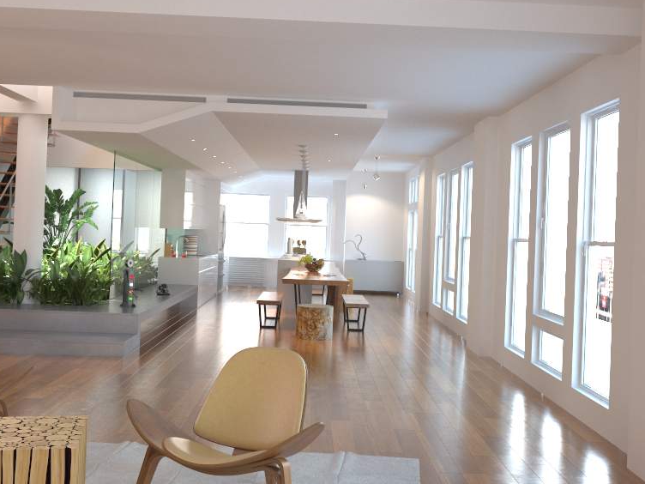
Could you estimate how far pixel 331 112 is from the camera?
777cm

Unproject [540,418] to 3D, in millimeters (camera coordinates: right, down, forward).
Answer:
(1641, 1324, 5729)

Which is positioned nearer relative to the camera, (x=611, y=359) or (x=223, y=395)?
(x=223, y=395)

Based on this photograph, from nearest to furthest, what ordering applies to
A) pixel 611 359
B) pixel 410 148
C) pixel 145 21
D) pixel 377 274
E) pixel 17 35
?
pixel 145 21 < pixel 611 359 < pixel 17 35 < pixel 410 148 < pixel 377 274

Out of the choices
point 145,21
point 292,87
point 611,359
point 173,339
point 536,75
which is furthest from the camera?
point 173,339

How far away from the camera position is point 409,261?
1631cm

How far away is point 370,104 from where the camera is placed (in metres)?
7.91

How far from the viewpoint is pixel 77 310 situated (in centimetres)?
841

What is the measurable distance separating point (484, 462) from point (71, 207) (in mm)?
9126

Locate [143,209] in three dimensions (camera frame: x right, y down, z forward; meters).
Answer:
(-2.67, -0.48, 11.40)

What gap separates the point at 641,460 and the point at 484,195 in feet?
15.1

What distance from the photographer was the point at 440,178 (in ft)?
41.5

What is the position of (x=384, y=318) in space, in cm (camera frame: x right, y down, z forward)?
(98, 121, 1199)

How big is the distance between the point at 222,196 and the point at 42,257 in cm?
588

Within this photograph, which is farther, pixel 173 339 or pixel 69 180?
pixel 69 180

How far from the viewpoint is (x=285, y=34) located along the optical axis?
16.3 feet

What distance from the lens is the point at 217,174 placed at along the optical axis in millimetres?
13769

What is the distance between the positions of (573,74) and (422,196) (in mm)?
7400

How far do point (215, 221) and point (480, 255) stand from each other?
7.55m

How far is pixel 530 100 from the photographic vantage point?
729 cm

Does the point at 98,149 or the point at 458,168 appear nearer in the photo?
the point at 458,168

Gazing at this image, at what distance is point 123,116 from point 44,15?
123 inches

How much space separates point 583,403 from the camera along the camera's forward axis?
5.64 m
